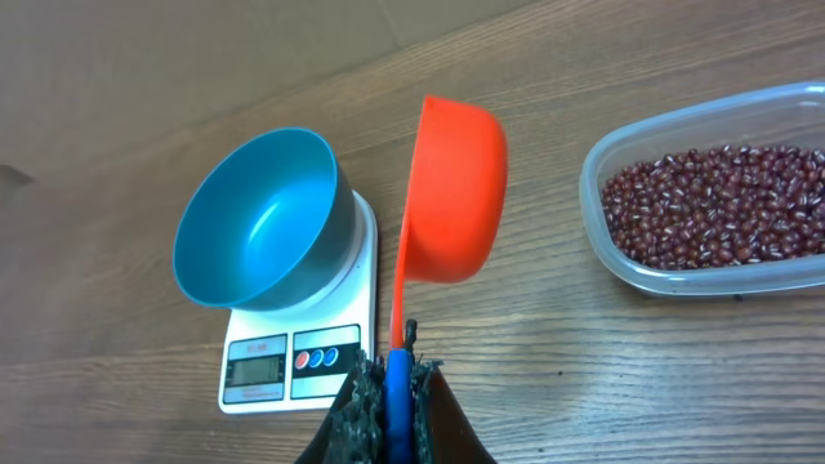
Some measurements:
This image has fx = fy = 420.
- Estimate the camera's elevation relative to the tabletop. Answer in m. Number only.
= 0.317
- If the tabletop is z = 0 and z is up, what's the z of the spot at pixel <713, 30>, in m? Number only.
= 0.000
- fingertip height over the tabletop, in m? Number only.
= 0.226
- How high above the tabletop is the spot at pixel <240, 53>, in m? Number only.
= 0.075
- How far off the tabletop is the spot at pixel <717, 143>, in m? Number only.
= 0.046
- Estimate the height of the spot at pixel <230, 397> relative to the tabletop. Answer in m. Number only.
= 0.016
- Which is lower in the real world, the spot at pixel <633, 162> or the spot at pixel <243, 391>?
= spot at pixel <243, 391>
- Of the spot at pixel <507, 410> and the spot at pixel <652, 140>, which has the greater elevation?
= spot at pixel <652, 140>
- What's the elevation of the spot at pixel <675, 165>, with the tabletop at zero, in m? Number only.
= 0.049
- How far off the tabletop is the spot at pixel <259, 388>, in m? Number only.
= 0.017
